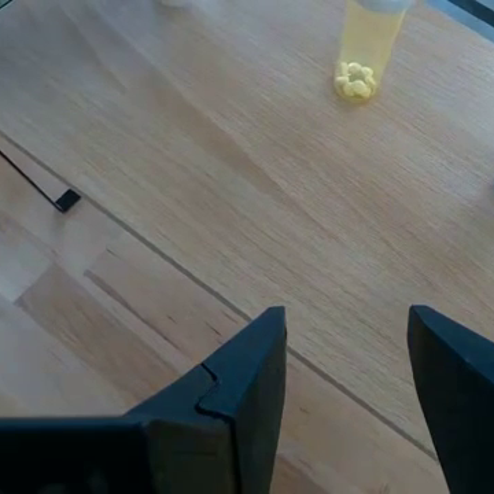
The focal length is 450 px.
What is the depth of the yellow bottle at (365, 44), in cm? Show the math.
Real size ≈ 2.3 cm
Edge pixels: (342, 35), (390, 54)
Size in the image = √((390 - 342)² + (54 - 35)²) = 52 px
Depth = focal length · real size / size in the image = 450 · 2.3 / 52 = 19.9 cm
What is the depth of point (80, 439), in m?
0.04
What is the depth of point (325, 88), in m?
0.22
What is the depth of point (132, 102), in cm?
20.5
